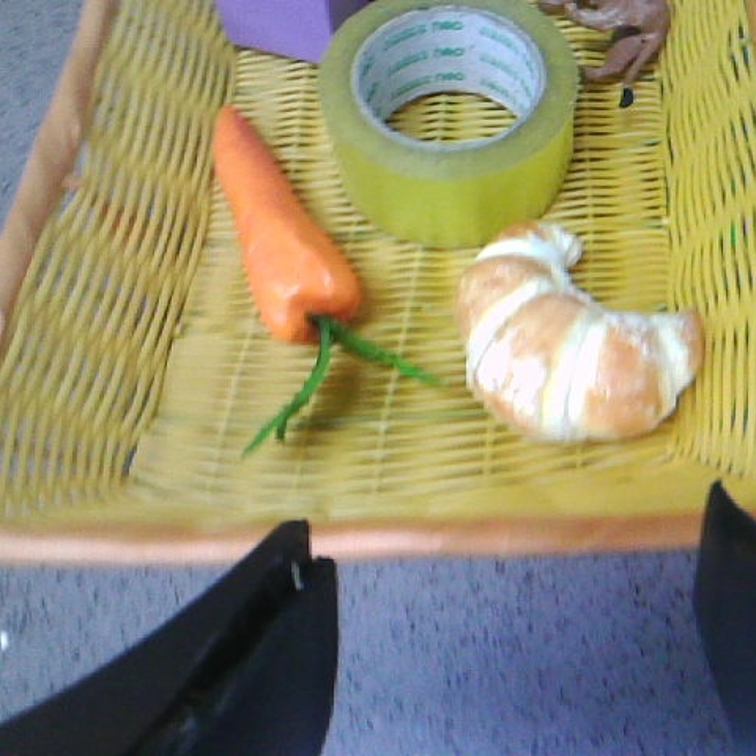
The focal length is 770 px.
The arm's lateral step to align the jaws with the purple box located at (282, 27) is 109mm left.
The arm's lateral step to align the jaws with the yellow tape roll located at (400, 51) is 49mm left.
The arm's lateral step to align the jaws with the yellow basket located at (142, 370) is 146mm left.
The approach depth from the fingertips to the yellow basket is about 191mm.
